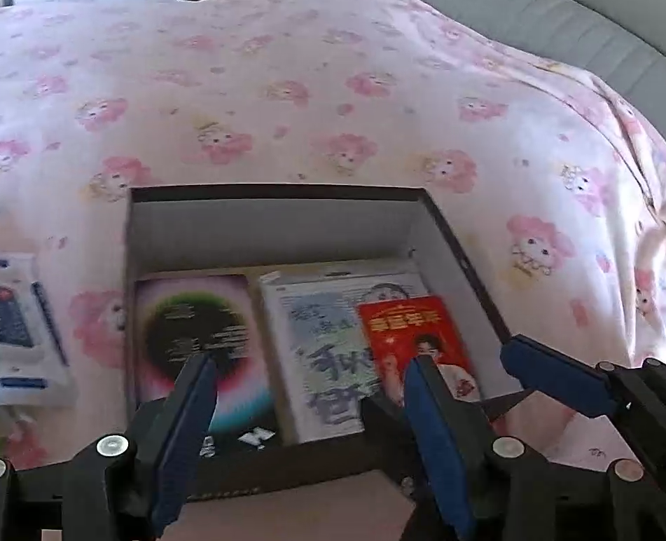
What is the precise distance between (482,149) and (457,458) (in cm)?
54.8

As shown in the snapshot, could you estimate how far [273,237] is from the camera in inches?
16.49

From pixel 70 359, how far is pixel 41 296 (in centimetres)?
7.9

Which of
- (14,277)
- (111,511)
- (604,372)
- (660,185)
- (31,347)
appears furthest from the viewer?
(660,185)

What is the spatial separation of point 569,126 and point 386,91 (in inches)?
11.88

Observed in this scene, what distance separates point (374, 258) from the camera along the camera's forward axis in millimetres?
486

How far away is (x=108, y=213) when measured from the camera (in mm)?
430

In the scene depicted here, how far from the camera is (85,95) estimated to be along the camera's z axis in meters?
0.554

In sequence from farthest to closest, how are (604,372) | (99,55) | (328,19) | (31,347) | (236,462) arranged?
(328,19)
(99,55)
(31,347)
(236,462)
(604,372)

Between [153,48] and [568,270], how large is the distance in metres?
0.811

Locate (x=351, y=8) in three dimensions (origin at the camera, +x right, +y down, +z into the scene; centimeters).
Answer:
(5.6, -64.9, 93.0)

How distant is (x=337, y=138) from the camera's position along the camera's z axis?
621 mm

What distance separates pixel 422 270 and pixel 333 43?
55.8 cm

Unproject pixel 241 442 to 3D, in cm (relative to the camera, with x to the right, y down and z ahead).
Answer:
(-6.4, 12.5, 28.9)

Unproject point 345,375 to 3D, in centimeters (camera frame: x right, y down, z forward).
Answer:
(1.1, 8.8, 35.4)

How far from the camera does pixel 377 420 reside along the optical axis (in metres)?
0.129

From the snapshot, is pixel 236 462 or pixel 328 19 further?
pixel 328 19

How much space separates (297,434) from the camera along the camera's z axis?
309mm

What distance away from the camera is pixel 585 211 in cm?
48.4

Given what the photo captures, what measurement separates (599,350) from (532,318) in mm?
85

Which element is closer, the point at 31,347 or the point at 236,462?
the point at 236,462

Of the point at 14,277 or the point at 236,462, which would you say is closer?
the point at 236,462

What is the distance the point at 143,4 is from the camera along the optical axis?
92.0 cm
